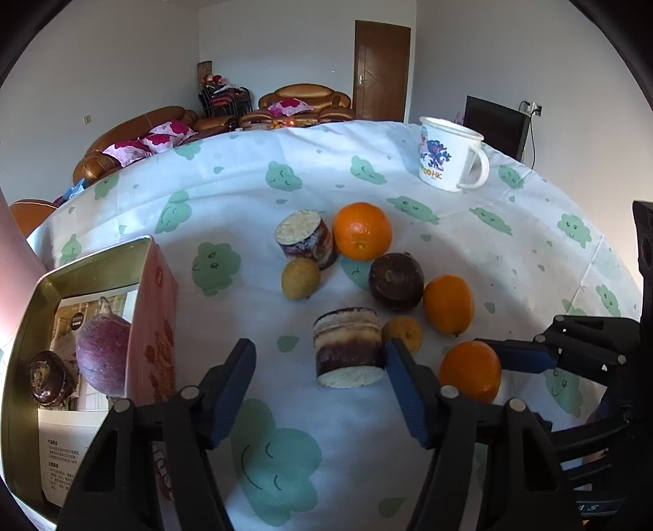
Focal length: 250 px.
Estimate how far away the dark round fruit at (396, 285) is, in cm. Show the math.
True span: about 3.9 cm
Edges: (396, 253), (396, 310)
Span in pixels = 310 - 253 = 57 px
Distance = focal length * true span / span in pixels = 250 * 3.9 / 57 = 17.1 cm
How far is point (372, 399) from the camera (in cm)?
12.3
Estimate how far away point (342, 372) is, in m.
0.11
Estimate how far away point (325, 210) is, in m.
0.25
